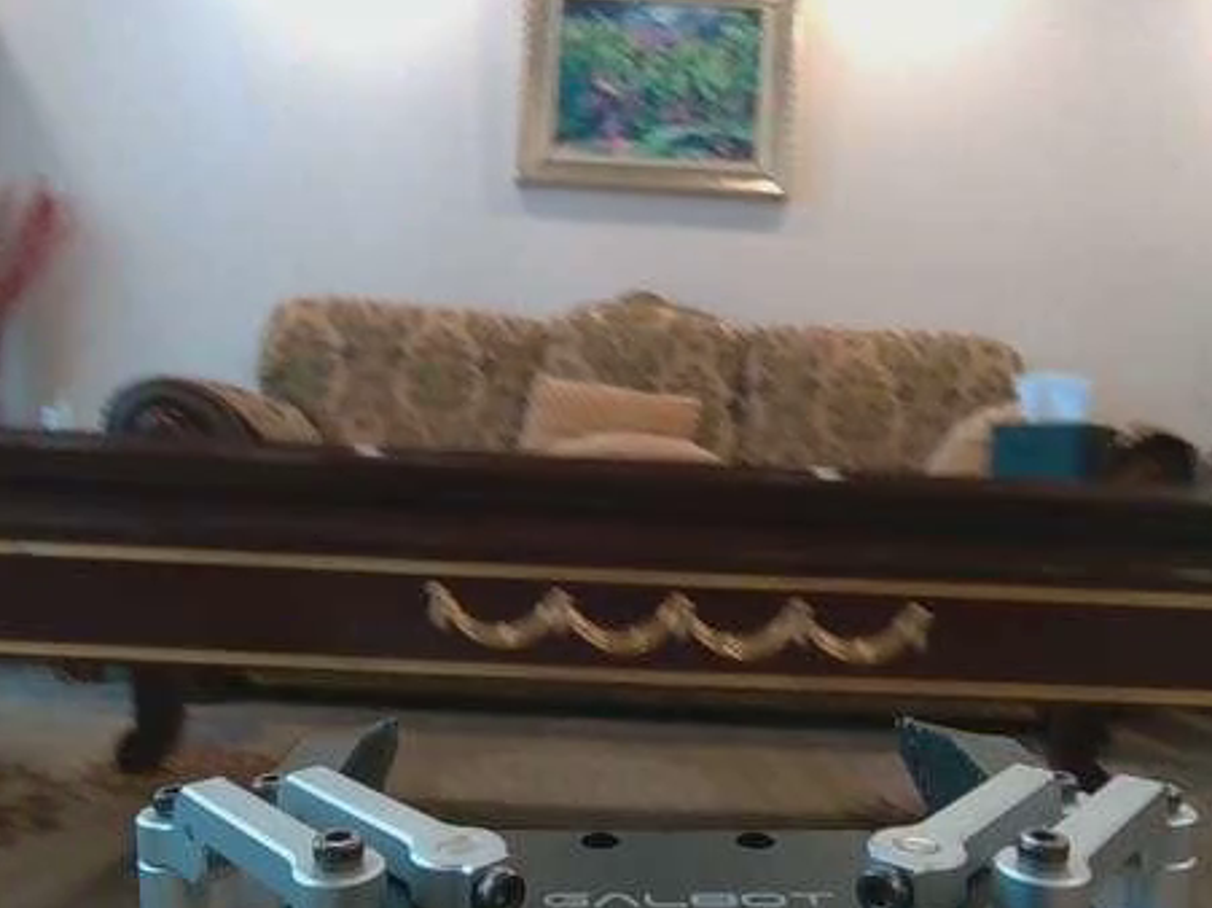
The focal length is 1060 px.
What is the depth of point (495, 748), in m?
1.907
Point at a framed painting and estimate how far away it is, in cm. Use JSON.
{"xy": [657, 76], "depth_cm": 308.6}
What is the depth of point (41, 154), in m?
3.049
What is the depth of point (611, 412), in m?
2.713
